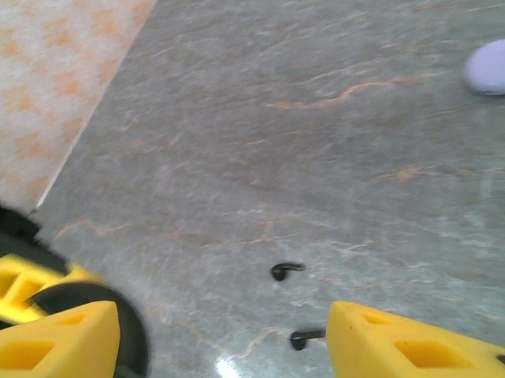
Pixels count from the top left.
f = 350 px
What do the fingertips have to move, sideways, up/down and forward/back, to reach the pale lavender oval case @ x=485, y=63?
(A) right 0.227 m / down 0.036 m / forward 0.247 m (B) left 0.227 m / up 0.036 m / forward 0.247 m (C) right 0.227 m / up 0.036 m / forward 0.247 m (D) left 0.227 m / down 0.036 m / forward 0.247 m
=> (C)
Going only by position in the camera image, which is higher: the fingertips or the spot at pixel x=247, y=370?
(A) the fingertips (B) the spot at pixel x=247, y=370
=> (A)
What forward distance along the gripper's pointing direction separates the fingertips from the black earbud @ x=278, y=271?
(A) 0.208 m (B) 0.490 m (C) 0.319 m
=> (A)
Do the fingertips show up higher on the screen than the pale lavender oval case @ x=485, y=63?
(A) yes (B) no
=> (B)
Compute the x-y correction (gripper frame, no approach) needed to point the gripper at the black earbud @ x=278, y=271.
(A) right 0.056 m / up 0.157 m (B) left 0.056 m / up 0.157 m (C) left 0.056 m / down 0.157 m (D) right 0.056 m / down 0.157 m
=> (D)
